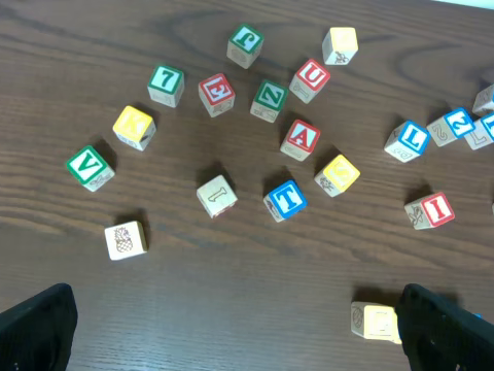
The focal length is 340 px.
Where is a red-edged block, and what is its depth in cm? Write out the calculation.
Location: (438, 210)
Edges: (430, 195), (444, 223)
Apparent span = √((444 - 430)² + (223 - 195)²) = 31 px
Real span ≈ 3.2 cm
Depth = focal length × real span / apparent span = 340 × 3.2 / 31 = 35.1 cm
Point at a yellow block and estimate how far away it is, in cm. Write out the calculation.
Location: (134, 122)
Edges: (125, 137), (139, 110)
Apparent span = √((139 - 125)² + (137 - 110)²) = 30 px
Real span ≈ 3.2 cm
Depth = focal length × real span / apparent span = 340 × 3.2 / 30 = 36.3 cm
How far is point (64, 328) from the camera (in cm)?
9.0
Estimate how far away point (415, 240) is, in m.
0.370
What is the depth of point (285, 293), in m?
0.345
